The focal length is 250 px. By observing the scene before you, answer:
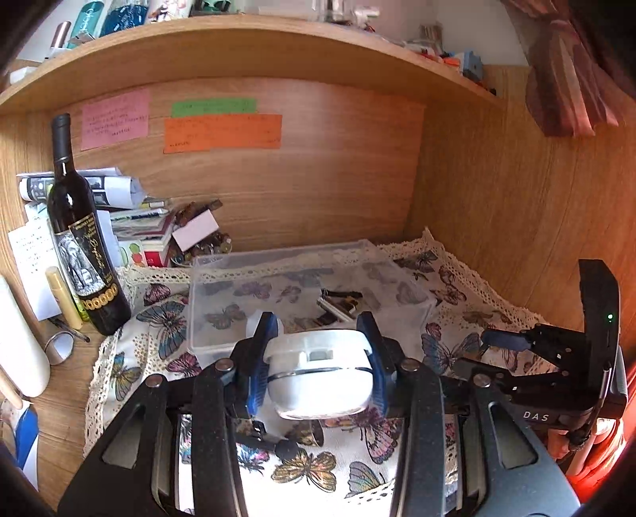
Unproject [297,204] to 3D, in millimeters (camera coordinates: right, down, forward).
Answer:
(-41, -101, 461)

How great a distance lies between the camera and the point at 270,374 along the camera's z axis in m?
0.081

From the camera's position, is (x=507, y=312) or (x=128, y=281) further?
(x=507, y=312)

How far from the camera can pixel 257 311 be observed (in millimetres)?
317

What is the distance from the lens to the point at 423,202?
0.505m

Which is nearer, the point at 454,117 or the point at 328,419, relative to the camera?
the point at 328,419

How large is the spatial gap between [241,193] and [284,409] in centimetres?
39.7

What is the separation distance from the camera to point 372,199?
51.5 centimetres

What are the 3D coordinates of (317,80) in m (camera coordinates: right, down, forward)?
(-0.002, -0.306, 0.344)

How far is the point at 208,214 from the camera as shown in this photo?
34.3 centimetres

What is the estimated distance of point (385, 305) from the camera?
35.3cm

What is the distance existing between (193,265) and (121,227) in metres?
0.124

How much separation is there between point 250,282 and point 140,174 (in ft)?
0.903

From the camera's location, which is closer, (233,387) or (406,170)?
(233,387)

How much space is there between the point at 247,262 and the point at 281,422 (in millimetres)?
214

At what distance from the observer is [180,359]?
0.225 metres

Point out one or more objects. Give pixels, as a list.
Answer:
- clear plastic box (223,314)

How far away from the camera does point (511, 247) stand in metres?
0.313
